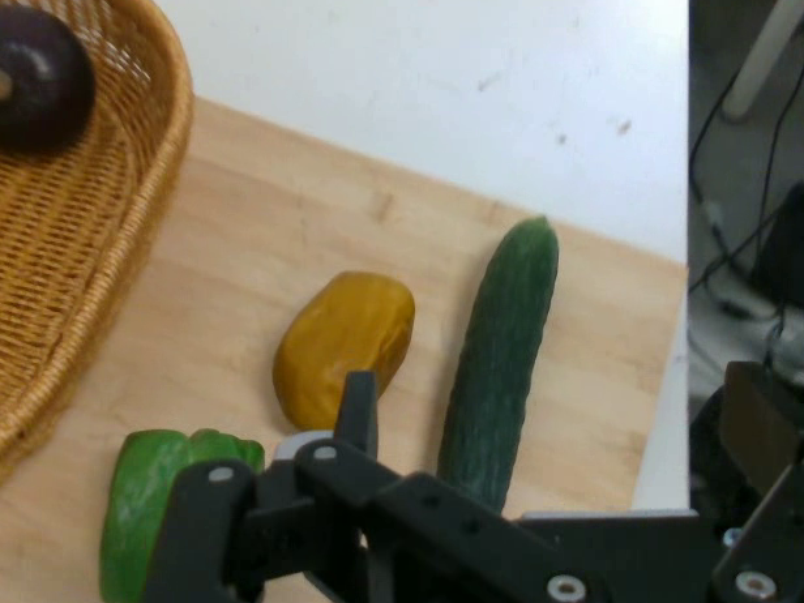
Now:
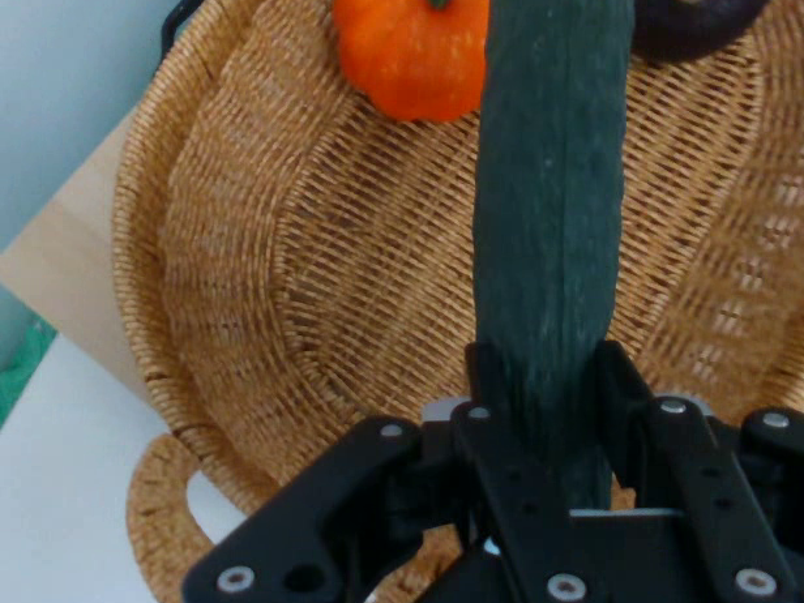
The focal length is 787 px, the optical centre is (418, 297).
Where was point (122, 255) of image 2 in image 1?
out of view
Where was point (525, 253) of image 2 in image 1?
out of view
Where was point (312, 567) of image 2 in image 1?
on the gripper
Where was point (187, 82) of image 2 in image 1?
out of view
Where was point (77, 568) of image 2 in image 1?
out of view
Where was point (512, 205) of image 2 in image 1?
out of view
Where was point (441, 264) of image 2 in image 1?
out of view
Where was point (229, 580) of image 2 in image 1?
on the gripper
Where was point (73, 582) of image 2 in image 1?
out of view
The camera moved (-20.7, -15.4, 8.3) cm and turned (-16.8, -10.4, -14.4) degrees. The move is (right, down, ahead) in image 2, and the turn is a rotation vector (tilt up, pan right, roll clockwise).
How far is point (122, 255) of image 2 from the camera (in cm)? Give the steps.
Match in image 1: out of view, so can't triangulate
Depth ≈ 33.4 cm
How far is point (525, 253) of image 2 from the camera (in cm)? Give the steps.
Match in image 1: out of view, so can't triangulate
Depth ≈ 18.5 cm
